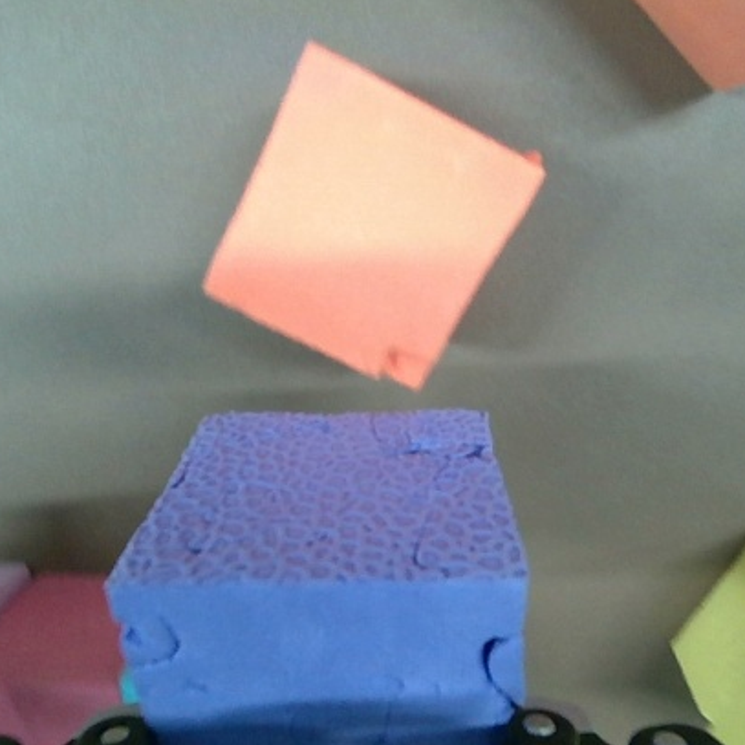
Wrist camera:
Camera-wise, the purple block at (319, 588) or the orange cube at (379, 211), which is closer?
A: the orange cube
B: the purple block
B
2.7 centimeters: is the orange cube at (379, 211) wider than that?
A: No
B: Yes
B
